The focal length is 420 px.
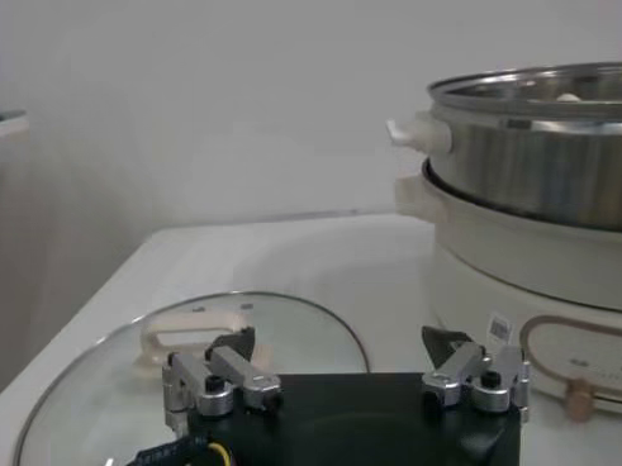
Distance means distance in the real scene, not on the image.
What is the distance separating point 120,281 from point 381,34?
1.617 ft

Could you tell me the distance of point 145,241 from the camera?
0.722 meters

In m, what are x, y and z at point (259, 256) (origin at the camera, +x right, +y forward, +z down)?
(-0.072, 0.581, 0.033)

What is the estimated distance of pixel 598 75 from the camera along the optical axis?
426mm

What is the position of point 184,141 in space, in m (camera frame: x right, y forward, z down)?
(-0.198, 0.654, -0.143)

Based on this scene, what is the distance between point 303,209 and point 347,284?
227 millimetres

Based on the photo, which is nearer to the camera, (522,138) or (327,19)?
(522,138)

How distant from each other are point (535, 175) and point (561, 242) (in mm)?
46

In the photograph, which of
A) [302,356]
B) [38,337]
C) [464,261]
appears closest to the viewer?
[464,261]

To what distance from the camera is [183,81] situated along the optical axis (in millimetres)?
619

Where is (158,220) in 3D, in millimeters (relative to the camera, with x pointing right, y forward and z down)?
(-257, 708, -20)

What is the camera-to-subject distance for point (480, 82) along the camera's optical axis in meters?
0.427

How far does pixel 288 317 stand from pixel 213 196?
323 mm

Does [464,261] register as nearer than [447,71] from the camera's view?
Yes

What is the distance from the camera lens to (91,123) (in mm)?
647

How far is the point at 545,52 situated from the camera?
0.586 meters

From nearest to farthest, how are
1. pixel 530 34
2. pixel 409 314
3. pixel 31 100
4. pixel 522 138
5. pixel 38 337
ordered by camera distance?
1. pixel 522 138
2. pixel 409 314
3. pixel 530 34
4. pixel 31 100
5. pixel 38 337

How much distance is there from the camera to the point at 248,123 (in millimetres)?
640

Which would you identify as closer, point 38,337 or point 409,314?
point 409,314

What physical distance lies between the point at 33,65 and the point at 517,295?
2.316 feet

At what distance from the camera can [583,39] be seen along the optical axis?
57.9 cm

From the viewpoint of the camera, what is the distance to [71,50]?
1.986ft

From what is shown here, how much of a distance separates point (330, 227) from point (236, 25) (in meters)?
0.320
